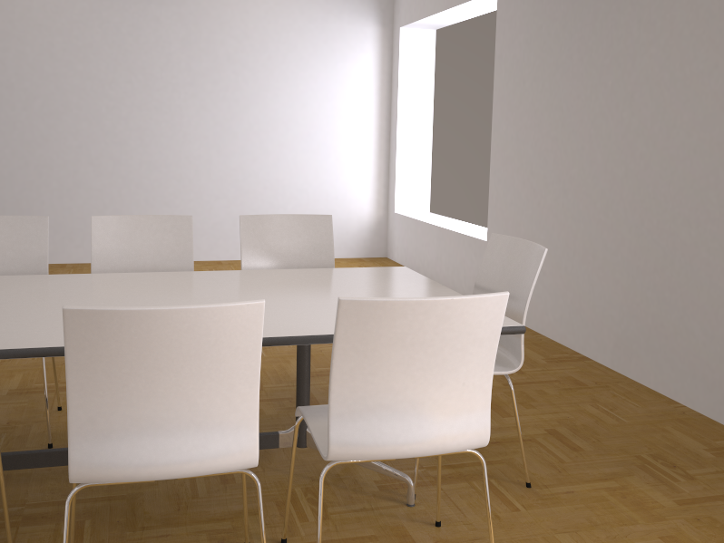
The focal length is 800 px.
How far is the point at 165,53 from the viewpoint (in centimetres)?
788

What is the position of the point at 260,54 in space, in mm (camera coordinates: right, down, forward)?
(-1036, -2220, 8131)

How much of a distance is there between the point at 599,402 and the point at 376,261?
4594mm

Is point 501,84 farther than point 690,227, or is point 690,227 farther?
point 501,84

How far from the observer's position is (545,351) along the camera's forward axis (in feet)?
16.9

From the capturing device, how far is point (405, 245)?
8.28m

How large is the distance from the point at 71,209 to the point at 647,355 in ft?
18.7

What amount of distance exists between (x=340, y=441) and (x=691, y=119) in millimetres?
2795

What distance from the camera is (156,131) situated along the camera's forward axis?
26.2 ft

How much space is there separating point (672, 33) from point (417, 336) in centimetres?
286

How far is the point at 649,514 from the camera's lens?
2960 millimetres

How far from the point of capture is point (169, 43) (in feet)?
25.8

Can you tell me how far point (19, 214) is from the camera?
776cm

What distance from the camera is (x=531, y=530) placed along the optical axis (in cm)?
281

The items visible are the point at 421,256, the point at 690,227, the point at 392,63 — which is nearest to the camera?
the point at 690,227

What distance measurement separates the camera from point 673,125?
13.6 ft

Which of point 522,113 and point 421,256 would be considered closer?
point 522,113

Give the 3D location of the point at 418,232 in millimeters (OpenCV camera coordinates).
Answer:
(555, -384, 7881)

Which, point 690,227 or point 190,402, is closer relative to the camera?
point 190,402

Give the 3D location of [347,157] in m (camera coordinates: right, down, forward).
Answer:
(-0.15, -1.23, 8.57)

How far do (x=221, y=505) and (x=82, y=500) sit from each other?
20.0 inches

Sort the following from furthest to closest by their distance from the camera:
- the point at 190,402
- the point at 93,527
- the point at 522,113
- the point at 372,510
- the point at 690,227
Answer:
the point at 522,113
the point at 690,227
the point at 372,510
the point at 93,527
the point at 190,402

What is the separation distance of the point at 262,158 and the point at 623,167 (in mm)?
4545
